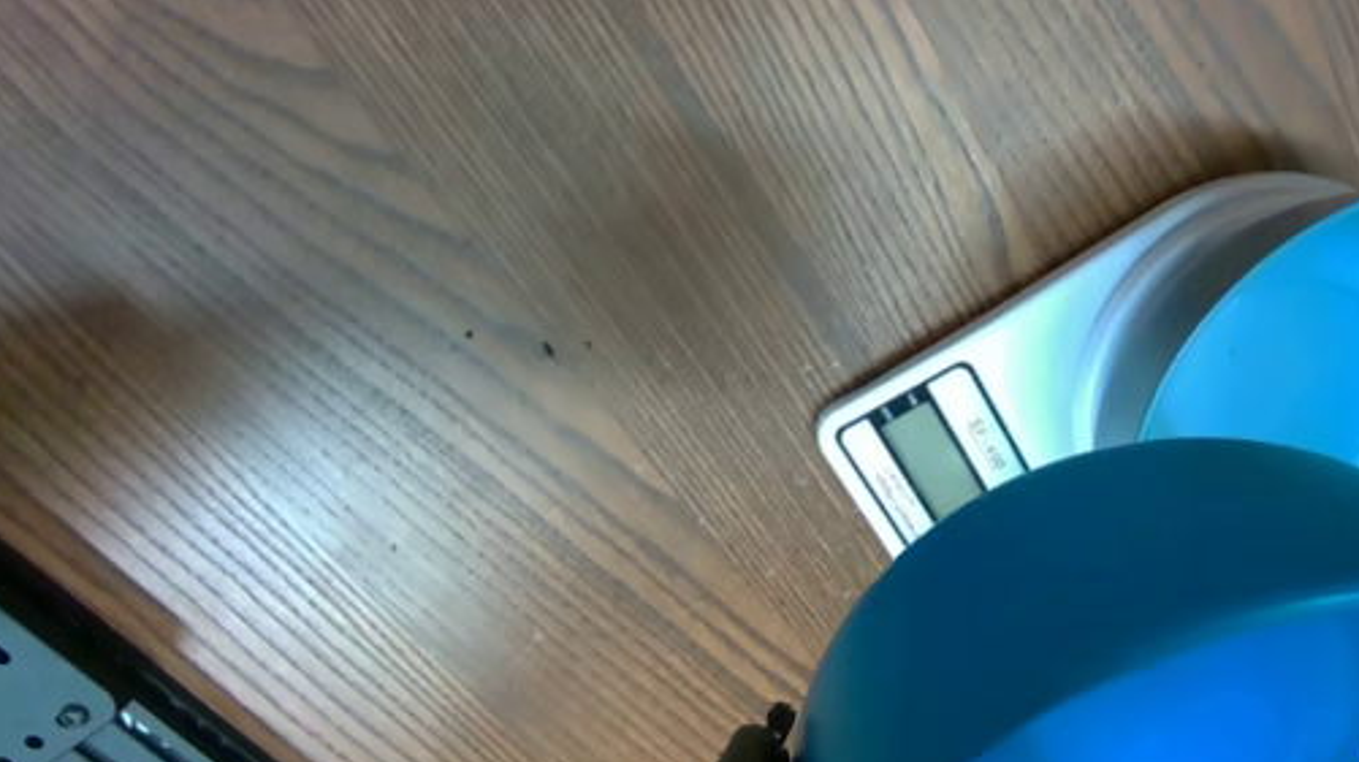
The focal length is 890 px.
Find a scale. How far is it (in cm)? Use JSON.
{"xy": [1029, 391], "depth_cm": 31.8}
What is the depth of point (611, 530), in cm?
34.1
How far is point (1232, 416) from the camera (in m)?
0.313
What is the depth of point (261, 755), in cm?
35.8
